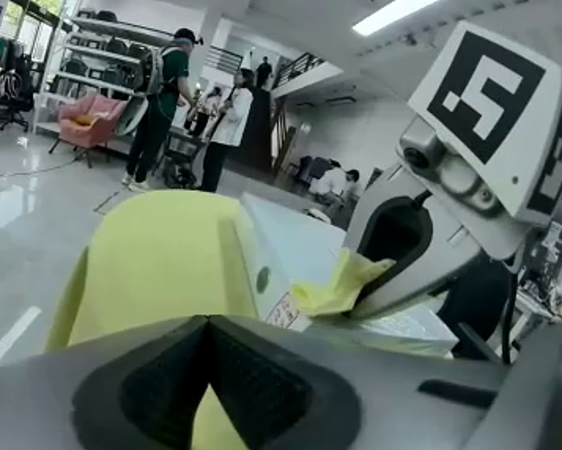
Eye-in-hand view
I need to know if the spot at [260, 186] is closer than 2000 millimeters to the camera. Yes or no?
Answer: no
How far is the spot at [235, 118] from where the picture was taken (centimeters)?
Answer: around 215.7 centimeters
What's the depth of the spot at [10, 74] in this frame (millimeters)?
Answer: around 1437 millimeters
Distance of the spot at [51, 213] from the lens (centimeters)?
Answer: around 110.0 centimeters
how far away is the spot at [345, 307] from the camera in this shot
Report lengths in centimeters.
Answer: around 17.0 centimeters
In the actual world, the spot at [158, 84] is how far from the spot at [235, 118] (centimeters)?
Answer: around 80.7 centimeters
